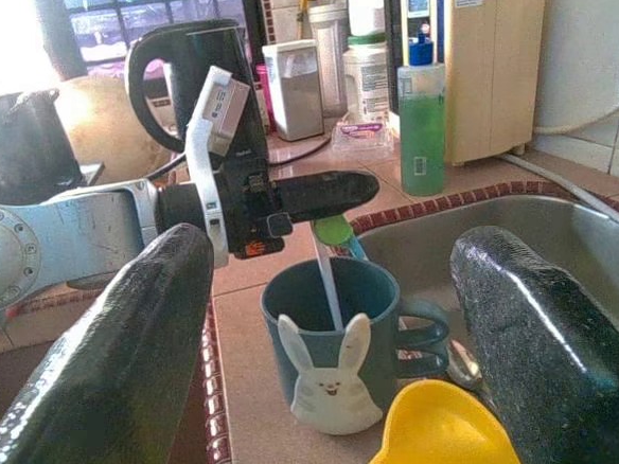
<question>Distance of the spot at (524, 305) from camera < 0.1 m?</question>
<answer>Yes.</answer>
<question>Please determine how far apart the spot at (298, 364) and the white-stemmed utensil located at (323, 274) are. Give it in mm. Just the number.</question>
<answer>66</answer>
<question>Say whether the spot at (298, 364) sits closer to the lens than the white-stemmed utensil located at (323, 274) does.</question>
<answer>Yes.</answer>
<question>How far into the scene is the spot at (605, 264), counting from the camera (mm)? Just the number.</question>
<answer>506</answer>
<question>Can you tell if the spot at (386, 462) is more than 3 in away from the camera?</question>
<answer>Yes.</answer>
